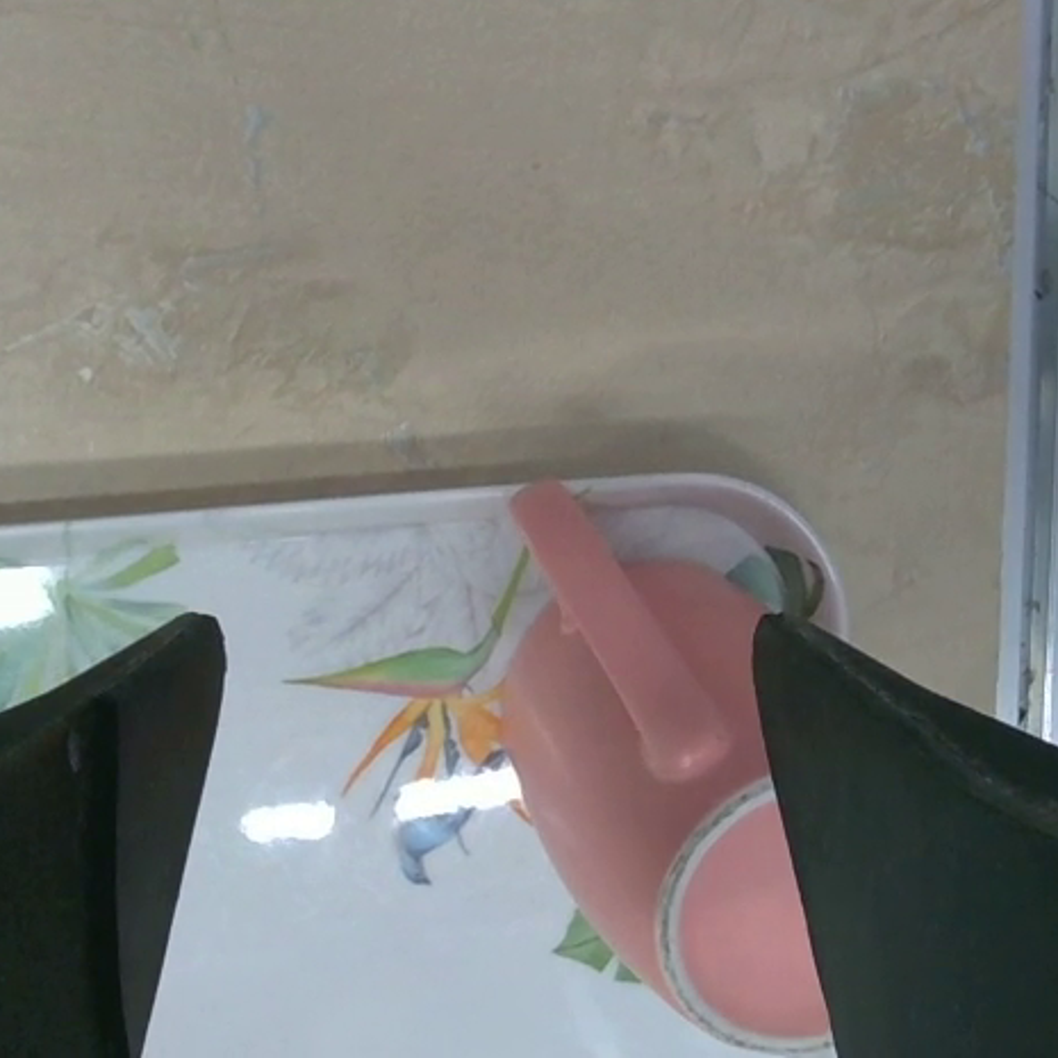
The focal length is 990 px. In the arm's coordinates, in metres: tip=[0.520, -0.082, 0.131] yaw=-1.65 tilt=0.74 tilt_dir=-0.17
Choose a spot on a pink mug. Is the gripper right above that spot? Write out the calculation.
Pink mug: at (683, 908)
Where the gripper would land: (458, 519)
Offset right in the picture ≈ 0.034 m
Offset up in the picture ≈ -0.053 m
Picture right, in the arm's axes = (cos(yaw), sin(yaw)) = (cos(-1.65), sin(-1.65)) = (-0.079, -0.997)
Picture up, in the arm's axes = (-sin(yaw), cos(yaw)) = (0.997, -0.079)
Move = offset right · picture right + offset up · picture up = 0.034 · (-0.079, -0.997) + (-0.053) · (0.997, -0.079) = (-0.056, -0.030) m
Goal = tip + move = (0.520, -0.082) + (-0.056, -0.030) = (0.464, -0.112) m
Length of the move = √((-0.056)² + (-0.030)²) = 0.064 m
Lined up (within 0.02 m)? 0.064 ≥ 0.02, so no
